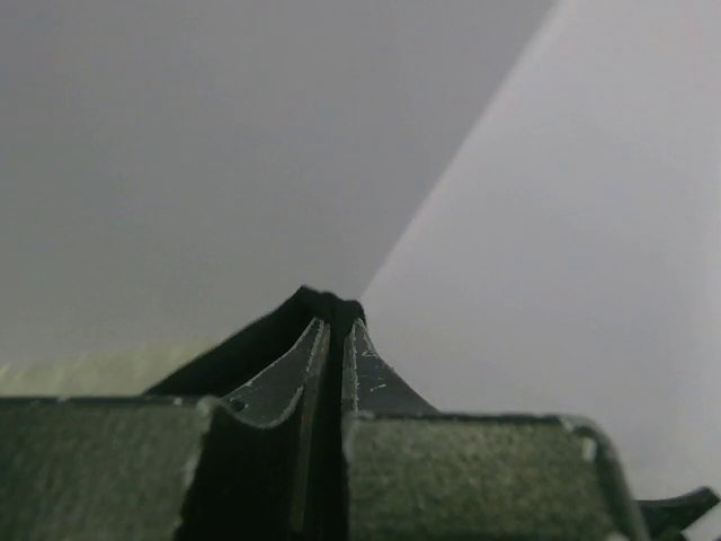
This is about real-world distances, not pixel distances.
How long would a straight line from point (299, 194) to point (55, 24) be? Answer: Approx. 38.7 cm.
Where along the depth axis is point (35, 339), counting from the camera? Answer: Approx. 58.2 cm.
Judge whether point (299, 194) lies more than 100 cm away from the camera. Answer: No.
From where this photo was taken, how far away is point (354, 210)? Answer: Approx. 83.9 cm.
Depth-wise, how much farther is point (428, 338) than point (55, 24)? Answer: Approx. 54.7 cm.
Camera-to-point (255, 312) range? Answer: Approx. 85.8 cm.
Along the viewing direction, how far away is point (492, 209)? Answer: Approx. 82.4 cm.
